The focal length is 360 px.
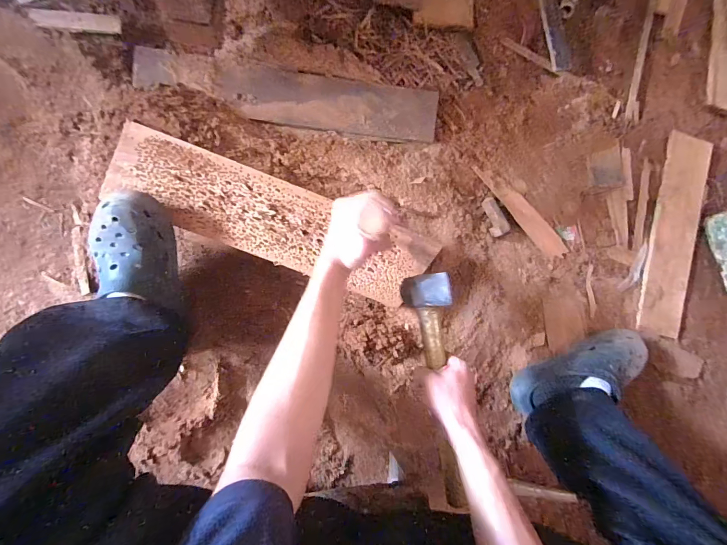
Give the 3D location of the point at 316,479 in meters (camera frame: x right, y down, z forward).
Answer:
(-0.082, 0.361, 0.629)

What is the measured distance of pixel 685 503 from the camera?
0.429m

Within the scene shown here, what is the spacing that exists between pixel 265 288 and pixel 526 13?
706mm

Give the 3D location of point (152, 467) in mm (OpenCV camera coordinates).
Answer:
(-335, 310, 573)

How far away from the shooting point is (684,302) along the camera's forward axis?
0.744 metres

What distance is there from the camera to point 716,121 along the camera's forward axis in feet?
2.510

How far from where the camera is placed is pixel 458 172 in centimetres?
65.9

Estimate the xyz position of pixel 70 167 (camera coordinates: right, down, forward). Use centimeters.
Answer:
(-45.4, -16.2, 55.9)

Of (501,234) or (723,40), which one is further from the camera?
(723,40)

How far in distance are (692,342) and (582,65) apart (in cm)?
61.7

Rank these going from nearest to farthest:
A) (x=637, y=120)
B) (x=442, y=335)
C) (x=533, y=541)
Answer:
(x=533, y=541)
(x=442, y=335)
(x=637, y=120)

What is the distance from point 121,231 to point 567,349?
0.769 m

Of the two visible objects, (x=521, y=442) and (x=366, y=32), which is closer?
(x=366, y=32)

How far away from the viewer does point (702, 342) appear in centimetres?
76.2

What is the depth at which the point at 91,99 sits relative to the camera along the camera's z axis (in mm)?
557

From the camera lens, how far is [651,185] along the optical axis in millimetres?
737

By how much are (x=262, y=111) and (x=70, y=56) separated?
0.293 metres

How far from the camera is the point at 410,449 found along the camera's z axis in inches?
25.35

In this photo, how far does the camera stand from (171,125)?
51.9 centimetres

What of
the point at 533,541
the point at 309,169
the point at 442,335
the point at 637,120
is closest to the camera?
the point at 533,541

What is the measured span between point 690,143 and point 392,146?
25.41 inches

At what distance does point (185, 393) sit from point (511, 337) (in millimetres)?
589

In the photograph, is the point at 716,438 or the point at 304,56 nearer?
the point at 304,56
